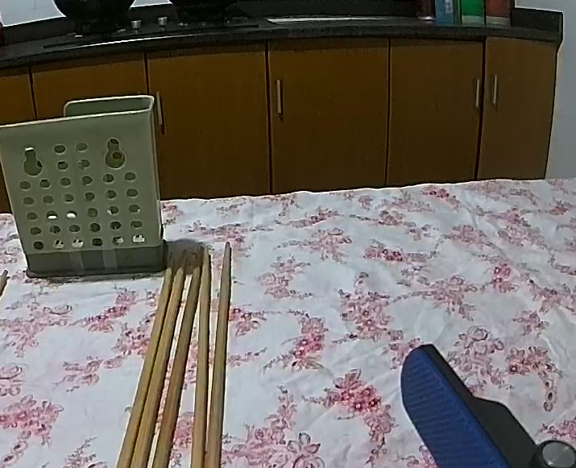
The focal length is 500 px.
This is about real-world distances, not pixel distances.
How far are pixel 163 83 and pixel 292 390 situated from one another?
1334mm

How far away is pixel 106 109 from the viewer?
397 mm

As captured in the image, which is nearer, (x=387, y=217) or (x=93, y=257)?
(x=93, y=257)

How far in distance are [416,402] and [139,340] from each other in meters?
0.256

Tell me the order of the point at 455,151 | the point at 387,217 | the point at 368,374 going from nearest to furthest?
1. the point at 368,374
2. the point at 387,217
3. the point at 455,151

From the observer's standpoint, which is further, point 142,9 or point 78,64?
point 142,9

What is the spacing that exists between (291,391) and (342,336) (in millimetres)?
65

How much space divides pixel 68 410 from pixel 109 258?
16.9 cm

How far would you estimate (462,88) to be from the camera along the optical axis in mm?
1633

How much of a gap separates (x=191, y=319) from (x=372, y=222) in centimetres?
23.9

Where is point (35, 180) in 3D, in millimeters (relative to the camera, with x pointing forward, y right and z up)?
(360, -202, 43)

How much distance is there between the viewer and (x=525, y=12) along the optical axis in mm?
1765

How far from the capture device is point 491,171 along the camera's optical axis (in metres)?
1.796

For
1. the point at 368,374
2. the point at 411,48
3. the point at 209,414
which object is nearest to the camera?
the point at 209,414

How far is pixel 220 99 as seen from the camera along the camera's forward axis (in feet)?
4.917

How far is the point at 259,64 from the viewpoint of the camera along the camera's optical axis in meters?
1.476

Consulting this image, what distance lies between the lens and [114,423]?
25.9 centimetres

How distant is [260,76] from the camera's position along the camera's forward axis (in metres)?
1.492

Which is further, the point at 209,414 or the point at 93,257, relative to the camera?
the point at 93,257

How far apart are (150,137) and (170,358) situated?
6.63 inches

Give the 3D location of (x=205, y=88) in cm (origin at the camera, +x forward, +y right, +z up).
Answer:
(147.4, -24.7, 45.2)

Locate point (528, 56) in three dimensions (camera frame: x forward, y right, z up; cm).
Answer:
(162.8, 93.1, 64.1)

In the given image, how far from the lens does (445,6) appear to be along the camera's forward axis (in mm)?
1777
